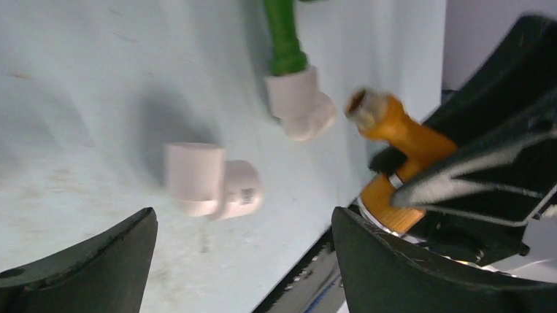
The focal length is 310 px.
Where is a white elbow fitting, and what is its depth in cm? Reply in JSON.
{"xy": [302, 106], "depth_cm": 22.1}
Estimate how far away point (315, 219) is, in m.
0.334
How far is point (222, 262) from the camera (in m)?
0.247
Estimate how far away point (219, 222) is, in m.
0.236
